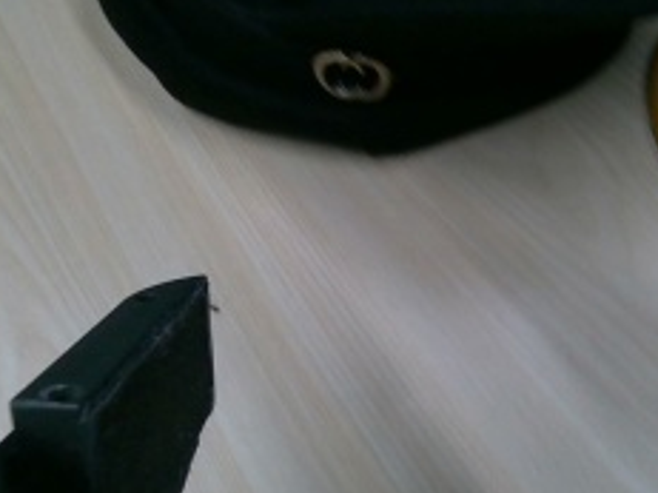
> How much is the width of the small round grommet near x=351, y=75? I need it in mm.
15 mm
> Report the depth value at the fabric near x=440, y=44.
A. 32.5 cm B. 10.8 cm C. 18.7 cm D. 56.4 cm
C
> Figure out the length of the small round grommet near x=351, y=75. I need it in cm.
2.5 cm
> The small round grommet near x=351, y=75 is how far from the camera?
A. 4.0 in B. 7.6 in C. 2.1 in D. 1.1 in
B
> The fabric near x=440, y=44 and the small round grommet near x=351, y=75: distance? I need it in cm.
2.9 cm
